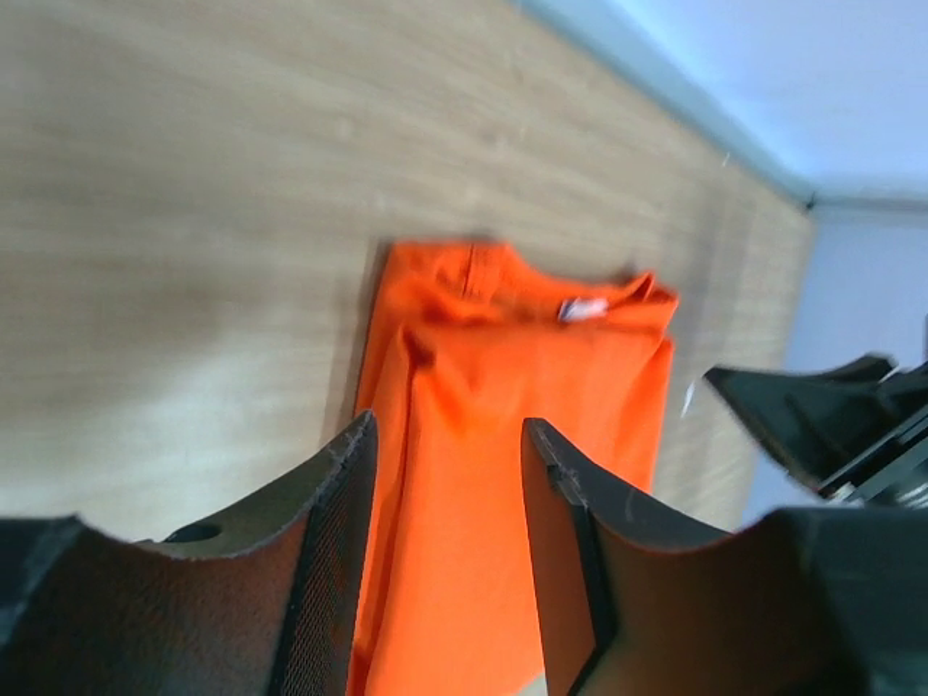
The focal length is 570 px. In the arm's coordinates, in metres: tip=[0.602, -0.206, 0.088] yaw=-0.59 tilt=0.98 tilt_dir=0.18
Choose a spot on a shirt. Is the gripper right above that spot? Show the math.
Shirt: at (508, 392)
Spot straight below the gripper: (313, 371)
Gap right in the picture ≈ 0.079 m
Gap up in the picture ≈ -0.022 m
Picture right, in the arm's axes = (cos(yaw), sin(yaw)) = (cos(-0.59), sin(-0.59)) = (0.831, -0.556)
Picture up, in the arm's axes = (-sin(yaw), cos(yaw)) = (0.556, 0.831)
Move = gap right · picture right + gap up · picture up = 0.079 · (0.831, -0.556) + (-0.022) · (0.556, 0.831) = (0.053, -0.062) m
Goal = tip + move = (0.602, -0.206) + (0.053, -0.062) = (0.655, -0.268) m
Distance to move = √(0.053² + (-0.062)²) = 0.082 m
Lined up (within 0.02 m)? 0.082 ≥ 0.02, so no
